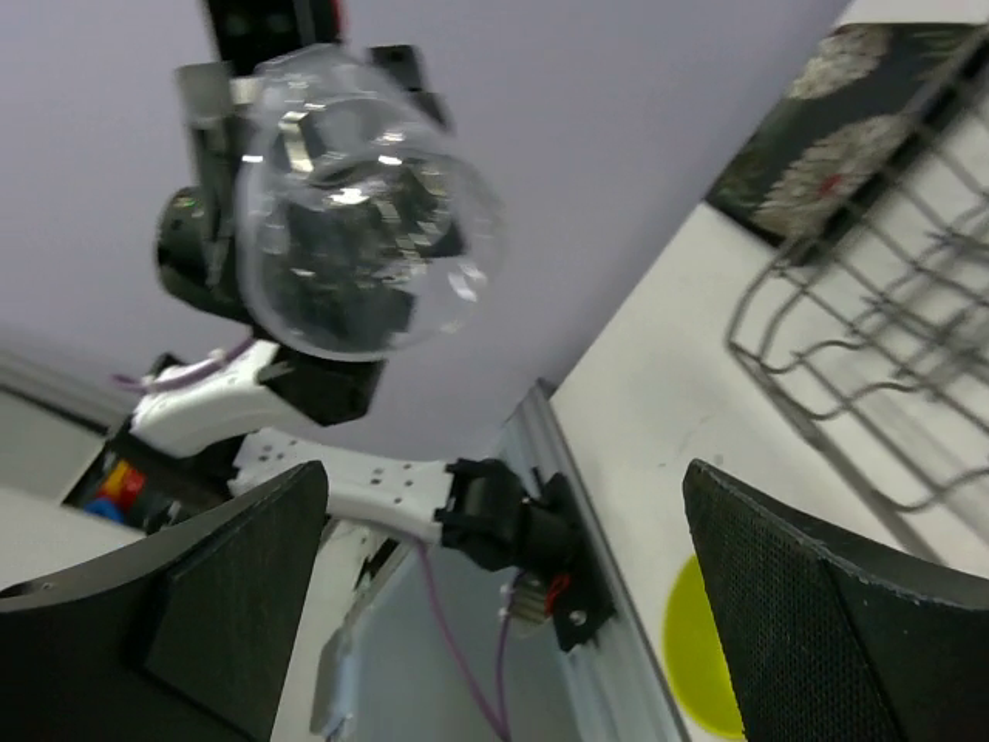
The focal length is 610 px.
### Which side should I shove the yellow-green bowl at pixel column 696, row 663 from, right or left, so it slides out of the frame across the closer side edge?
left

### If a marble started at the yellow-green bowl at pixel column 696, row 663 and rolled straight toward the right edge of the photo, would it cross the photo's centre line?
no

